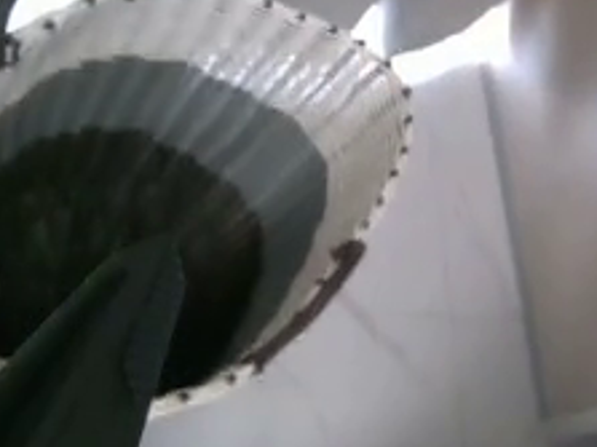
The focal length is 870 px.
Could you estimate how far the point at (432, 381) is from the camera?
(a) 0.62 meters
(b) 1.29 meters
(c) 0.30 meters
b

Figure out whether the point at (231, 410) or the point at (523, 210) is nearer the camera.
(a) the point at (523, 210)
(b) the point at (231, 410)
b

How far apart are the point at (346, 445) and the point at (464, 127) in real space, point to point?
(a) 0.59 meters
(b) 1.08 meters
a

